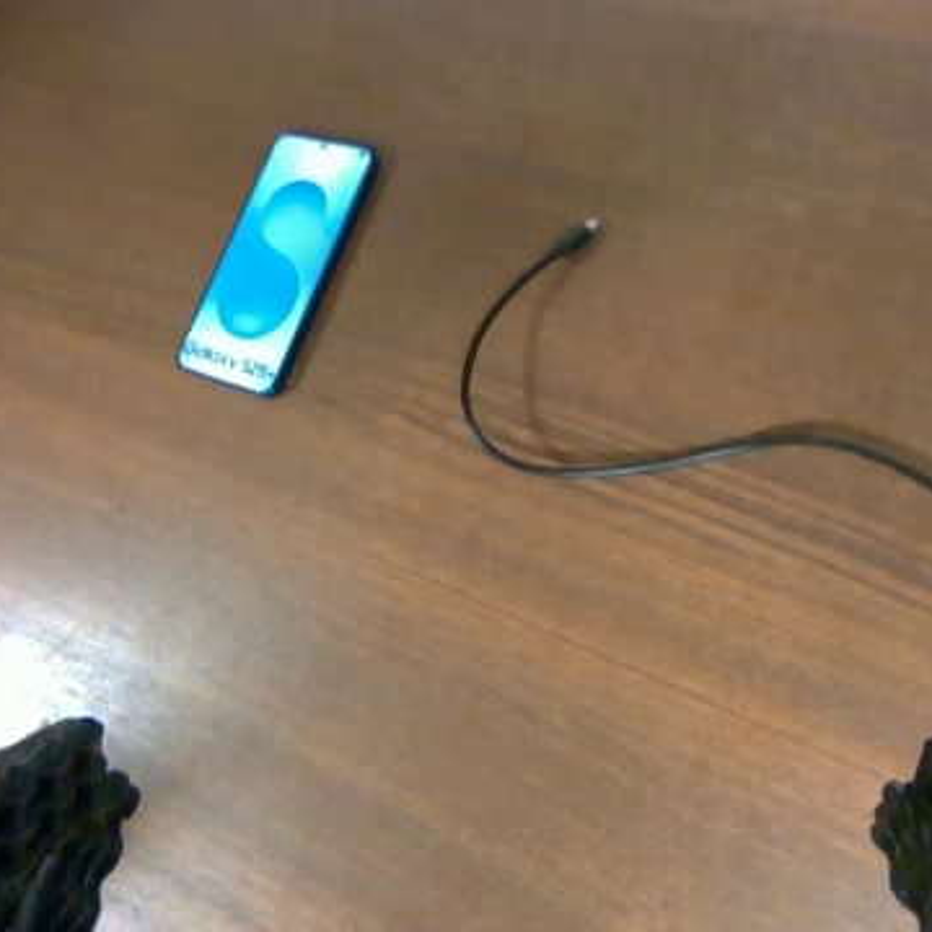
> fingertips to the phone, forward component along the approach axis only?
Approximately 41.2 cm
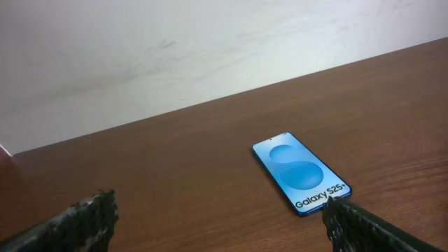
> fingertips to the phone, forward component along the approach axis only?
Approximately 16.7 cm
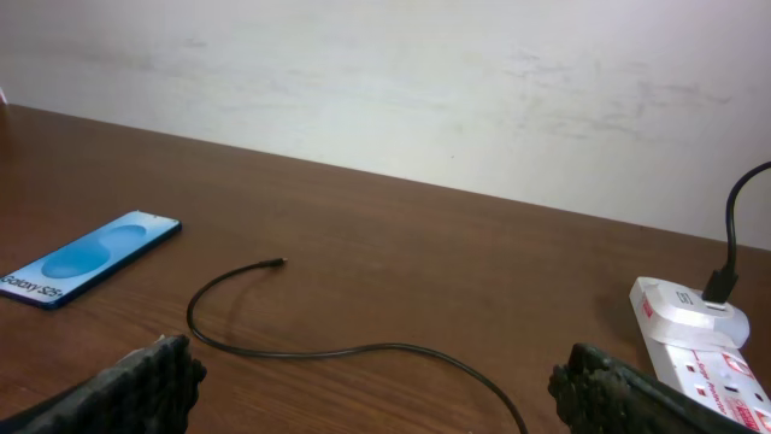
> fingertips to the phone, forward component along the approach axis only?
Approximately 23.0 cm
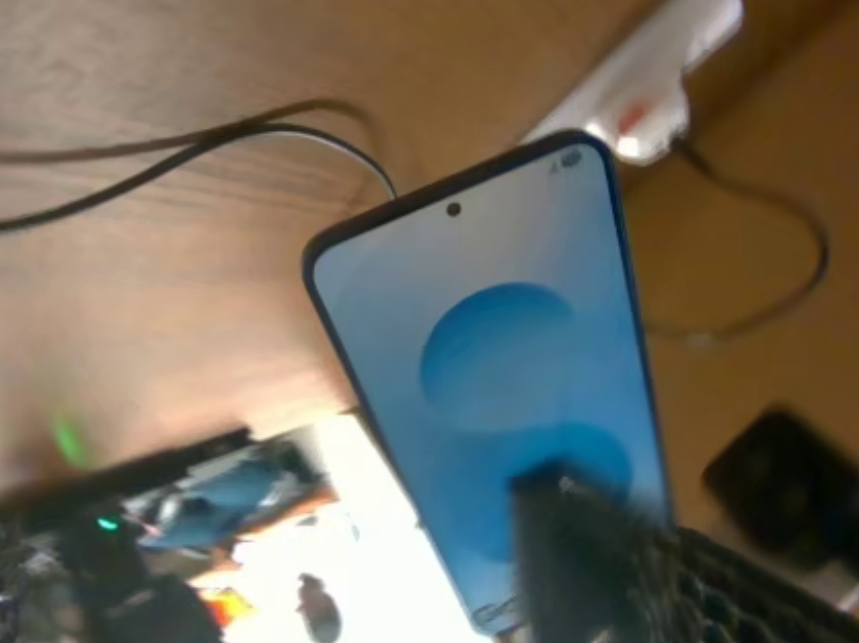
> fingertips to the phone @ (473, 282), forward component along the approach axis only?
Approximately 7.8 cm
